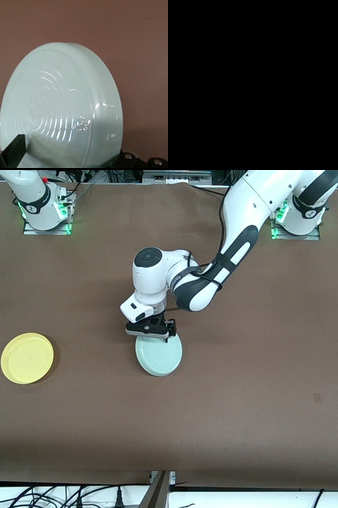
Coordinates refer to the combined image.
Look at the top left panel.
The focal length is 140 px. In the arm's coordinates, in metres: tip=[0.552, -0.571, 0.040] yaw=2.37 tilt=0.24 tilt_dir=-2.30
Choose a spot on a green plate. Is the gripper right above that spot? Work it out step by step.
Green plate: at (62, 105)
Going straight down, the gripper lands at: (65, 136)
Offset right in the picture ≈ 0.001 m
Offset up in the picture ≈ 0.037 m
Picture right, in the arm's axes = (cos(yaw), sin(yaw)) = (cos(2.37), sin(2.37)) = (-0.717, 0.697)
Picture up, in the arm's axes = (-sin(yaw), cos(yaw)) = (-0.697, -0.717)
Move = offset right · picture right + offset up · picture up = 0.001 · (-0.717, 0.697) + 0.037 · (-0.697, -0.717) = (-0.027, -0.026) m
Target = tip + move = (0.552, -0.571) + (-0.027, -0.026) = (0.525, -0.597) m
Length of the move = √((-0.027)² + (-0.026)²) = 0.037 m
Lined up (within 0.02 m)? 0.037 ≥ 0.02, so no
